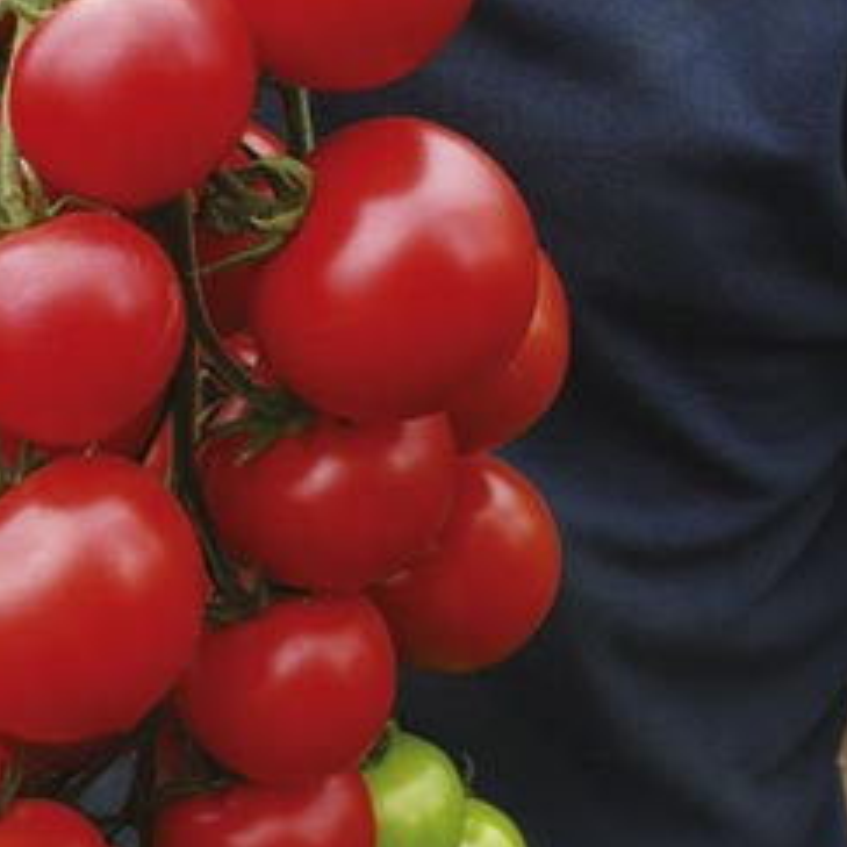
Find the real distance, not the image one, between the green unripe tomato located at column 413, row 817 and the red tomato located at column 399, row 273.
15.8 cm
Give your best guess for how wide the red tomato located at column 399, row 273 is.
6.1 cm
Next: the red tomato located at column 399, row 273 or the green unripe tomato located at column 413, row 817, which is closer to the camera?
The red tomato
